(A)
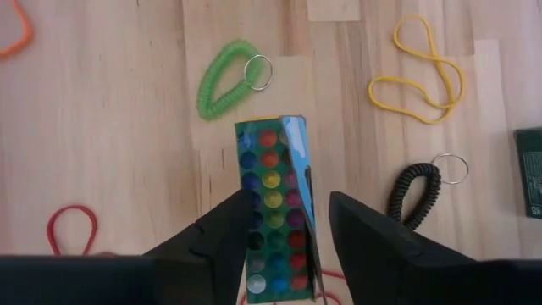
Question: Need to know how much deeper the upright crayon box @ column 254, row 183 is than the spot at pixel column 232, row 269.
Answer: 2.5 cm

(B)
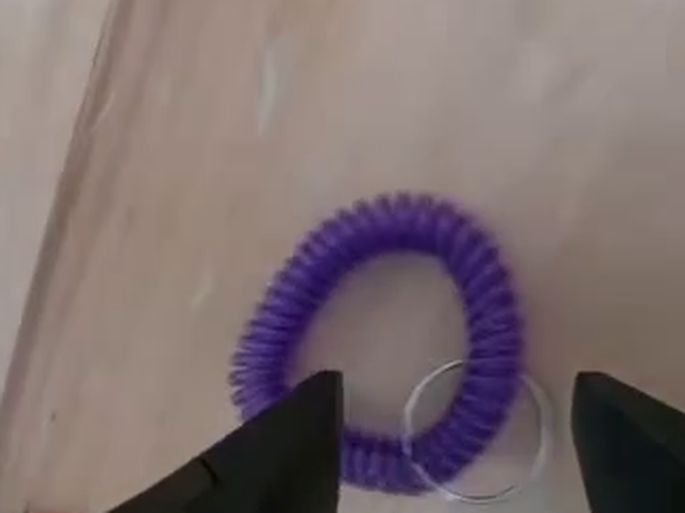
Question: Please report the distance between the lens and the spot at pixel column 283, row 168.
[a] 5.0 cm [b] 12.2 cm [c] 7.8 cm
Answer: b

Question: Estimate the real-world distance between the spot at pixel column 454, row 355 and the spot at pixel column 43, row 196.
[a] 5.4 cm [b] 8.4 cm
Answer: b

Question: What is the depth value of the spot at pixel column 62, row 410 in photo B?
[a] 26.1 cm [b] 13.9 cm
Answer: b

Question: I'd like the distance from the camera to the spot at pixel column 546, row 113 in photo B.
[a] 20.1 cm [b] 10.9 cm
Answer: b

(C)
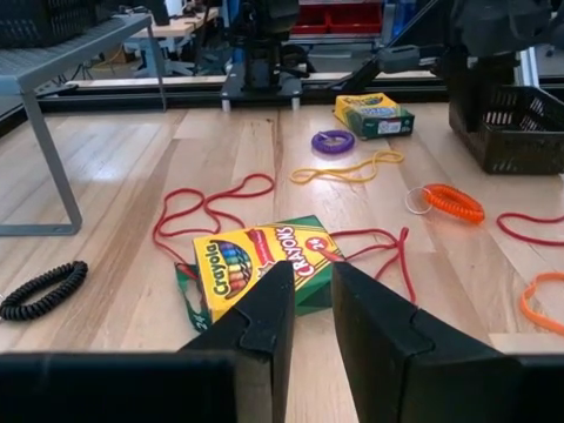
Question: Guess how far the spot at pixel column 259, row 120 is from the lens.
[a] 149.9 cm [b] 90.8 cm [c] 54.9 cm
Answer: c

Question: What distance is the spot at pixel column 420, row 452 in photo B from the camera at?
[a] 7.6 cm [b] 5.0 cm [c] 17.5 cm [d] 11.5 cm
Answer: d

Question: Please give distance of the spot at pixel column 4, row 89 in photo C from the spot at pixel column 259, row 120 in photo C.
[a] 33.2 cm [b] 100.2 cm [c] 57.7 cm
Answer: a

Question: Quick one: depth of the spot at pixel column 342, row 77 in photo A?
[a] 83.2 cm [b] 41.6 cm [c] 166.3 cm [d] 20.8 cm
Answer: d

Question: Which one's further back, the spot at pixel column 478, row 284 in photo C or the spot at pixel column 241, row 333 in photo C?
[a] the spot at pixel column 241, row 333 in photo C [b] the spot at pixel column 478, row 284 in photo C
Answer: b

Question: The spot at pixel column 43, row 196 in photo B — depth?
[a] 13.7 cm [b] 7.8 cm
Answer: a

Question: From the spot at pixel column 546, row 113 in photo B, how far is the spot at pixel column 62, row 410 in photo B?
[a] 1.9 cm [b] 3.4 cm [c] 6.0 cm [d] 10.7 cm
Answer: d

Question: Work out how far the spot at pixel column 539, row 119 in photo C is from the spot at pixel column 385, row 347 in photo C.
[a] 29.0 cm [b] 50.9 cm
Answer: b

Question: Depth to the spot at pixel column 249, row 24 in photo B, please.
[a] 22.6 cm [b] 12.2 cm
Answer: b

